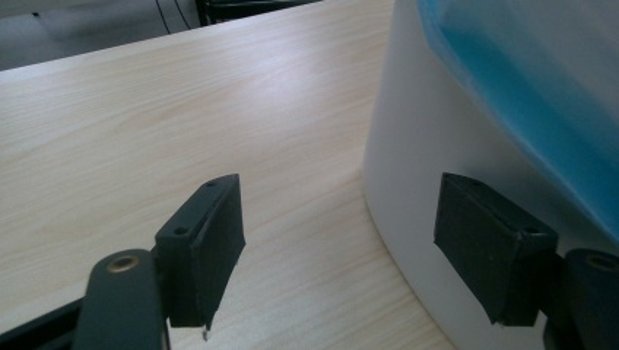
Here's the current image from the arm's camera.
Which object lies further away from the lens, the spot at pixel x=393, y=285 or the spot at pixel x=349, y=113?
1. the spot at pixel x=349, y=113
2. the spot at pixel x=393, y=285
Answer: 1
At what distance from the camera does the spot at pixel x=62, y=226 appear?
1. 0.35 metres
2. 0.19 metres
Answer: 2
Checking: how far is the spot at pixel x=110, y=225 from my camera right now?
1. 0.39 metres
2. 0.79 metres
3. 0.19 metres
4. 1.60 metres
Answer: 3
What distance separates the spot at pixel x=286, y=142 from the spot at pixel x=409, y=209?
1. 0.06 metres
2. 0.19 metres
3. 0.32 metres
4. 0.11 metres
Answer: 4
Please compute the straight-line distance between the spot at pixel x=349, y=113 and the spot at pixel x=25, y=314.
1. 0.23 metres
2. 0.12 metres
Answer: 1
